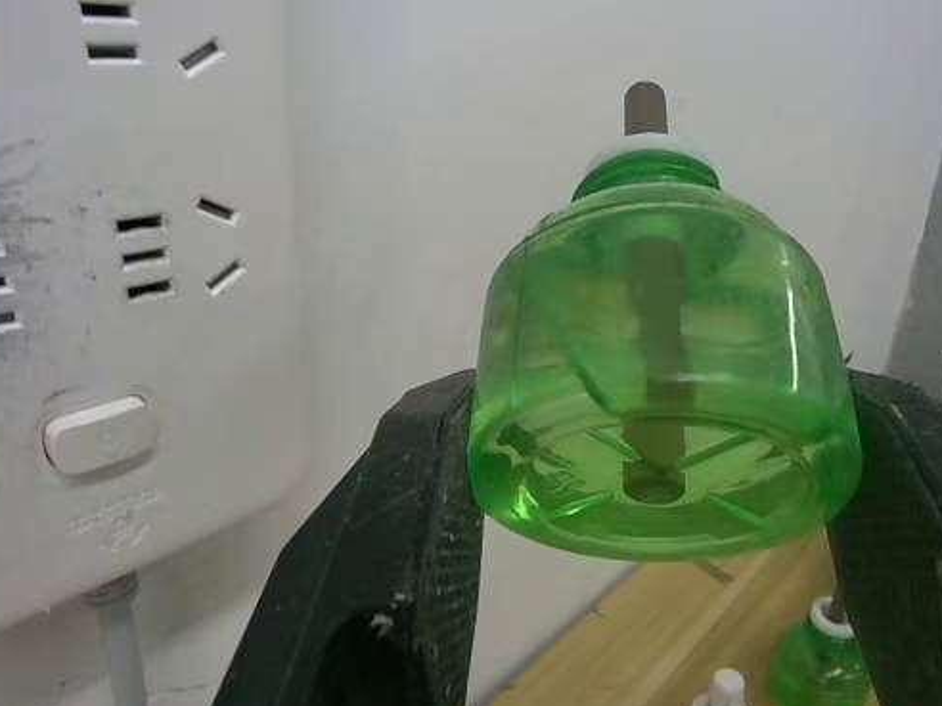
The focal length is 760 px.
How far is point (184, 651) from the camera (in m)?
0.203
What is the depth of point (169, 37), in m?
0.128
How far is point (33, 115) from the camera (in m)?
0.117
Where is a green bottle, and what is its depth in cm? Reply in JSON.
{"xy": [665, 410], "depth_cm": 7.0}
